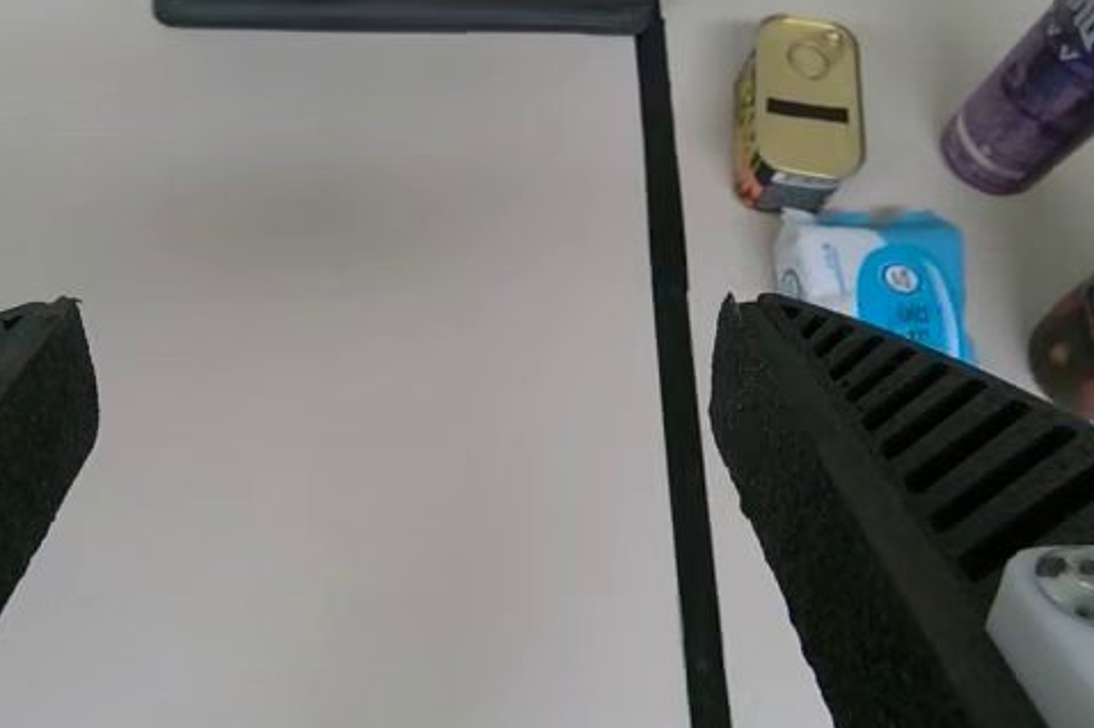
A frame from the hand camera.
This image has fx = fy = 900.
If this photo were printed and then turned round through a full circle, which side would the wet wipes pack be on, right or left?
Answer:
Right
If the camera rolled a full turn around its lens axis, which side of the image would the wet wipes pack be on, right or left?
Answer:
Right
